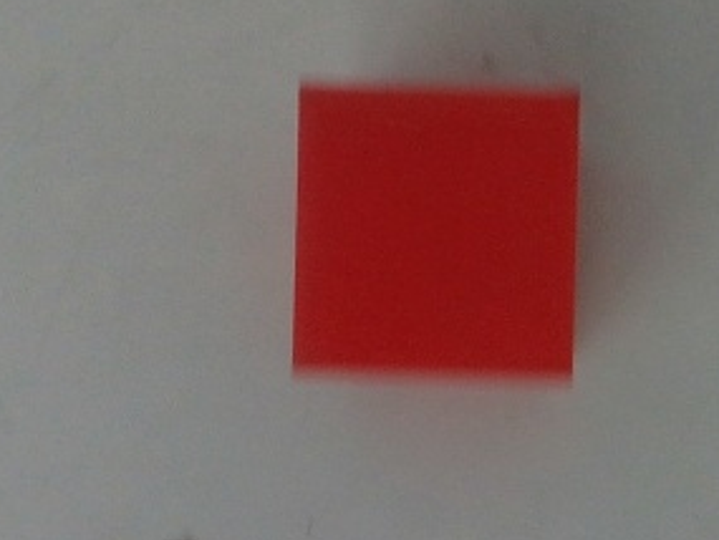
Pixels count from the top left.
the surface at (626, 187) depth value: 10 inches
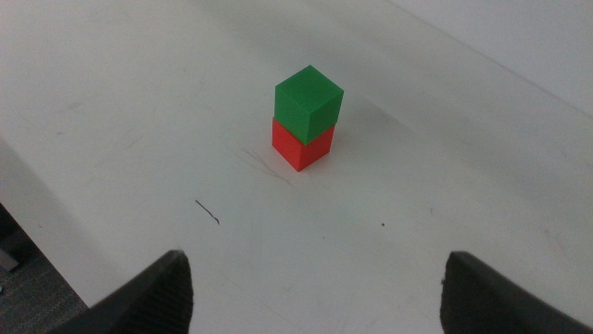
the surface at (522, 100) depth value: 23 inches
